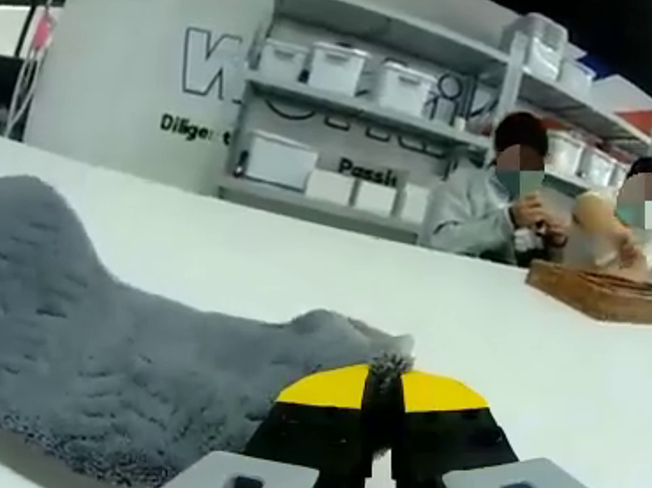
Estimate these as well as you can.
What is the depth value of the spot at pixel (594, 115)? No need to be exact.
approx. 212 centimeters
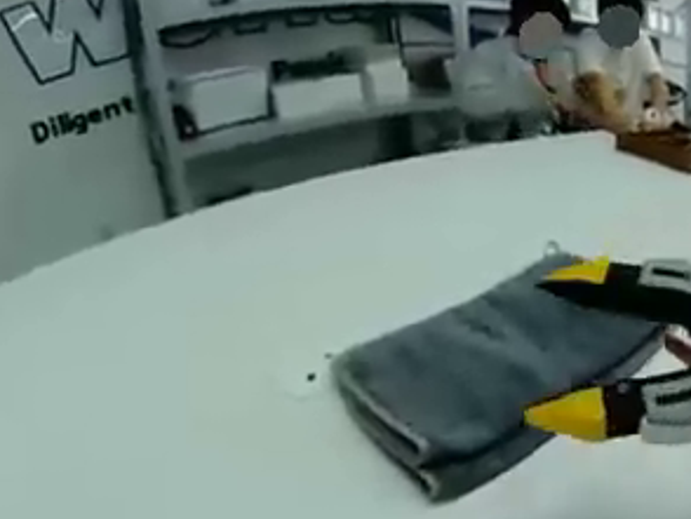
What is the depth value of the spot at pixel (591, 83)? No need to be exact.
approx. 158 centimeters
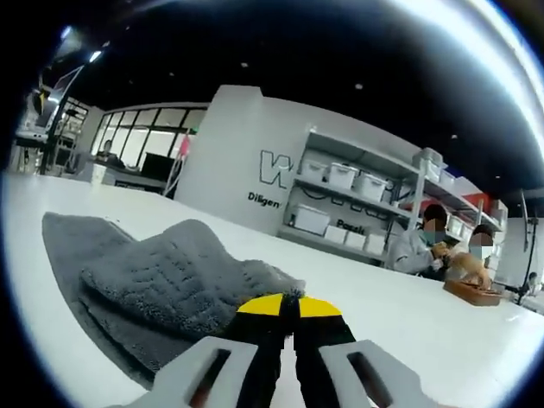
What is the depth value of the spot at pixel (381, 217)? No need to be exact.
approx. 233 centimeters
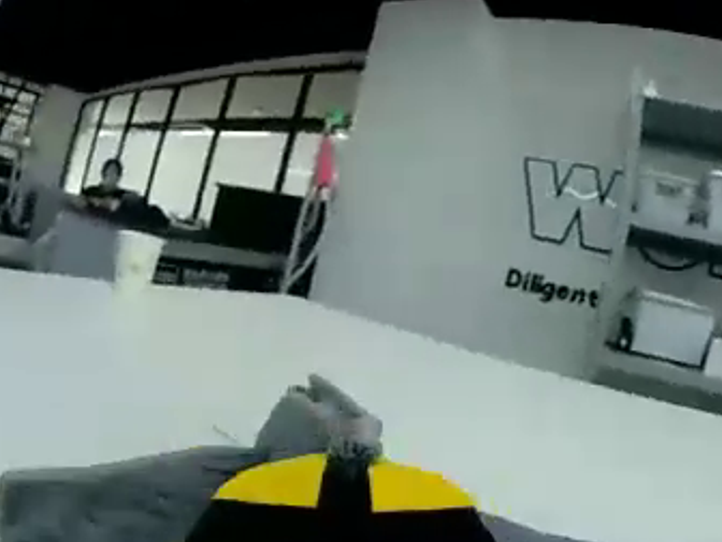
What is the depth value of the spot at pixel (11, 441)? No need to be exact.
approx. 17 centimeters
